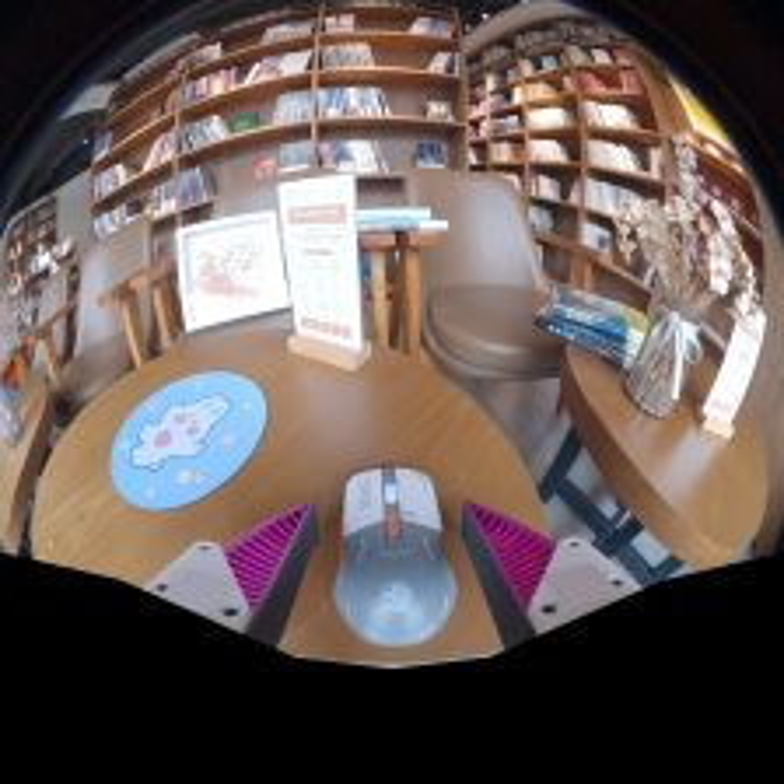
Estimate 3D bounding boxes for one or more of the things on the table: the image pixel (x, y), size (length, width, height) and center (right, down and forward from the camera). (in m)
gray computer mouse: [393, 579]; [0.120, 0.066, 0.041]; [0.000, 0.095, 0.166] m

